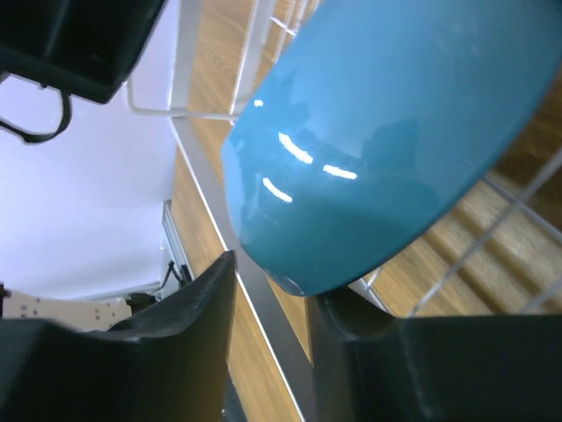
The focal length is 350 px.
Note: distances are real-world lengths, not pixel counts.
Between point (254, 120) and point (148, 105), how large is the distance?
2.150 ft

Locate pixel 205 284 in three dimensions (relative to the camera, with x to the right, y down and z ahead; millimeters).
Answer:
(-24, 22, 105)

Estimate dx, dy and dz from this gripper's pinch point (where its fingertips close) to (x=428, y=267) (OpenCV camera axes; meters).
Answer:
(0.093, 0.013, 0.055)

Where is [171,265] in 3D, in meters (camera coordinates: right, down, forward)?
(-0.221, 0.105, 0.679)

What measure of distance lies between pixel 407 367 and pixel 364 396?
0.85 inches

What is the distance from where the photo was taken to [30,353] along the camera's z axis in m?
0.04

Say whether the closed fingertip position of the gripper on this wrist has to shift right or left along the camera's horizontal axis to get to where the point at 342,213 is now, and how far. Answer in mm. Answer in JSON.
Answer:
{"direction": "right", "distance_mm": 20}

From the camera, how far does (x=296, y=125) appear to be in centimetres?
8.3

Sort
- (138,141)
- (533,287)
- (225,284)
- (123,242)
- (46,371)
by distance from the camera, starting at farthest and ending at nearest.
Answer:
(123,242), (138,141), (533,287), (225,284), (46,371)

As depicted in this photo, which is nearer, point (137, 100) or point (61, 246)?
point (137, 100)

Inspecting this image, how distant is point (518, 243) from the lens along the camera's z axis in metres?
0.16

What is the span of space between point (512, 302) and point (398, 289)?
7.1cm

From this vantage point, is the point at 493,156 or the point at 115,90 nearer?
the point at 493,156

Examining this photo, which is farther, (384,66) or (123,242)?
(123,242)

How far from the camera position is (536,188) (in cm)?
15.0

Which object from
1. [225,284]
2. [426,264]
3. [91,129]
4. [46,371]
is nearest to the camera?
[46,371]

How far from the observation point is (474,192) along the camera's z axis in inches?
6.95

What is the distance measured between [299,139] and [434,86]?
0.03 m

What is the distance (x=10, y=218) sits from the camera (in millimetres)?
688

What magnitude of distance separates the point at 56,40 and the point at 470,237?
0.649 ft

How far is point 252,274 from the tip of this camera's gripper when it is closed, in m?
0.03

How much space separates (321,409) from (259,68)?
344mm

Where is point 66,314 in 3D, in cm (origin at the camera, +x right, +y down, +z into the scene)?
(-29.7, 13.9, 46.6)

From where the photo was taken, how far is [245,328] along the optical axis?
462mm

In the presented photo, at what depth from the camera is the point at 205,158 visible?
0.24 m

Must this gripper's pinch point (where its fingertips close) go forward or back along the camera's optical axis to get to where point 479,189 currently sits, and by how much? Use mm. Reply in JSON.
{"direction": "forward", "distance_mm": 25}

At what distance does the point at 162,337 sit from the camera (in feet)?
0.20
